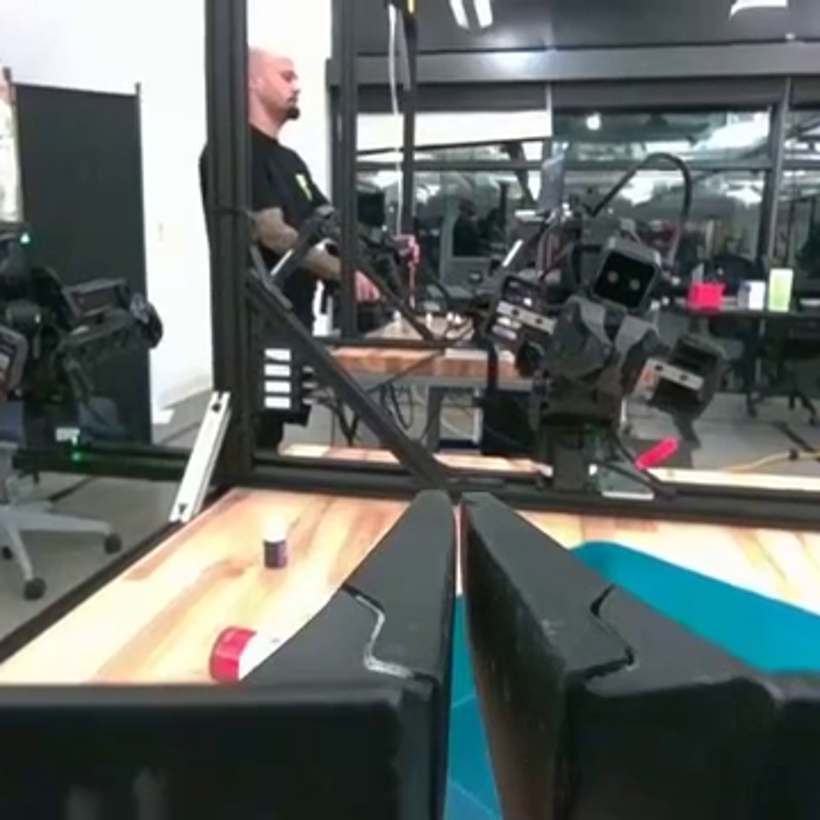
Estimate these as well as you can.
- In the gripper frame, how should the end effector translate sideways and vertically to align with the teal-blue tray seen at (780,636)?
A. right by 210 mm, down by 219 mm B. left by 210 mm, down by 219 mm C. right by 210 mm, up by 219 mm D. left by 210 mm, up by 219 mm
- A.
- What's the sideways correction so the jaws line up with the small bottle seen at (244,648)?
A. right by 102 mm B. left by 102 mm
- B.
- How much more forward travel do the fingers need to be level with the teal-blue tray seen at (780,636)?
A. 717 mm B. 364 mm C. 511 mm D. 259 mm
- D.
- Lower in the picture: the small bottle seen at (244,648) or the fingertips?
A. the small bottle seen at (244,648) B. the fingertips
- A.
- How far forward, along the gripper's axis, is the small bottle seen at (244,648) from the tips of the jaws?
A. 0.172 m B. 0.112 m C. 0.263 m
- C.
